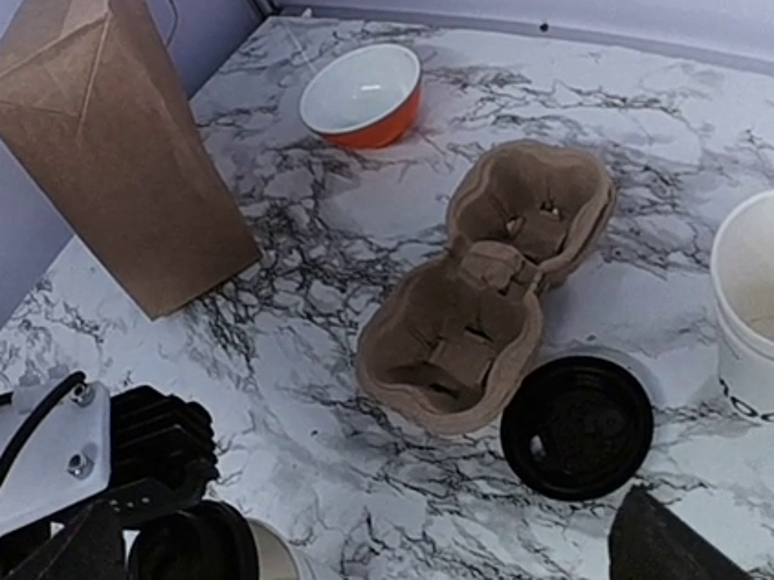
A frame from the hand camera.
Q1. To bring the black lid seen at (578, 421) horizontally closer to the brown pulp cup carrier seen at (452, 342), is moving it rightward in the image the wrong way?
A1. yes

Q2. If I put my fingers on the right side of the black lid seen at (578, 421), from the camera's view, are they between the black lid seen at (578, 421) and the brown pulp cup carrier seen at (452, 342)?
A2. no

